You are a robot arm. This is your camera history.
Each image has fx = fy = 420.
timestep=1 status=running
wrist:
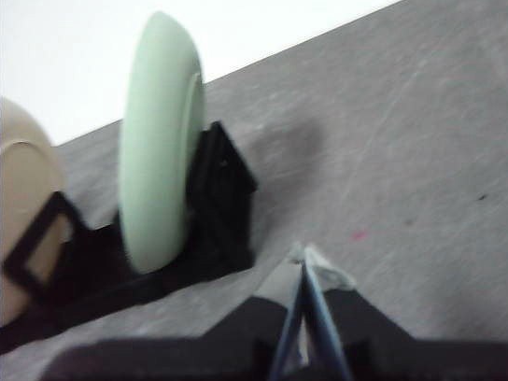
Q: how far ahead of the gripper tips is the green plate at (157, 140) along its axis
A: 123 mm more.
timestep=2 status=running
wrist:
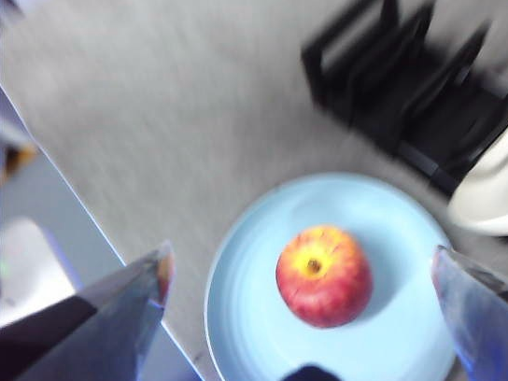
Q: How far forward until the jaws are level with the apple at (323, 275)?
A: It's 129 mm.
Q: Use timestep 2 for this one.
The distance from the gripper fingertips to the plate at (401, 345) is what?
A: My estimate: 228 mm.
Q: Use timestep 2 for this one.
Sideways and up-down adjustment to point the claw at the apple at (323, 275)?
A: Needs 14 mm to the right and 96 mm down to point at the apple at (323, 275).
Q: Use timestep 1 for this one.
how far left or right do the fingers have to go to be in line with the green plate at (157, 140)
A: 86 mm to the left, roughly.
